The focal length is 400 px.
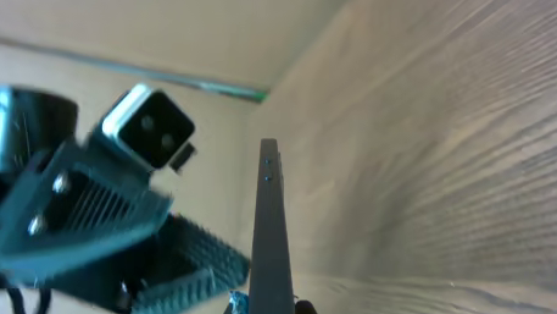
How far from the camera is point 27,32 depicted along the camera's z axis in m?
0.840

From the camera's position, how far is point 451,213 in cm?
31.3

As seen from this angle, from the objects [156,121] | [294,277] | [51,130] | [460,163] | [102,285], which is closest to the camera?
[102,285]

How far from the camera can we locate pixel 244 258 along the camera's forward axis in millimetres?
211

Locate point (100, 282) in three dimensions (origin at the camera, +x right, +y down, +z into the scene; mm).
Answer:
(-96, 68, 212)

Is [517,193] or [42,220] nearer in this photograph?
[42,220]

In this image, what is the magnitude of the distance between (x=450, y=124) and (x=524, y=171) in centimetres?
8.4

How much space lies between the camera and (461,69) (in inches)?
12.97

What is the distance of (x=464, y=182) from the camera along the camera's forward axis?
0.998 feet

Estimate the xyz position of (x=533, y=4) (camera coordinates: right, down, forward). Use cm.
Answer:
(17.7, -10.6, 27.4)

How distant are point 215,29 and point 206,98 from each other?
0.962ft

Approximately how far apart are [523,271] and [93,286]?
259mm

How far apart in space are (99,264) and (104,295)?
1.7 cm

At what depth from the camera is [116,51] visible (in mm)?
875

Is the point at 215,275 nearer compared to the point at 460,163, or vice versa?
the point at 215,275

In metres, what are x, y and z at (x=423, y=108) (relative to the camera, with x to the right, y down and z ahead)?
(0.135, -0.045, 0.367)

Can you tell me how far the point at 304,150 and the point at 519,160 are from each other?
37.8 centimetres

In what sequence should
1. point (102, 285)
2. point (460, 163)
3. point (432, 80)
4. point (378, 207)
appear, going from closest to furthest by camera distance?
point (102, 285) < point (460, 163) < point (432, 80) < point (378, 207)

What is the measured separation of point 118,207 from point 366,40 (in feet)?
1.309

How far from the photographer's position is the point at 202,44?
78.5 cm

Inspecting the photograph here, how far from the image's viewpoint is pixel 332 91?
56.1cm

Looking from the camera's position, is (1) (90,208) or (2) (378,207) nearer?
(1) (90,208)

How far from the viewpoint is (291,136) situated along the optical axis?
684mm
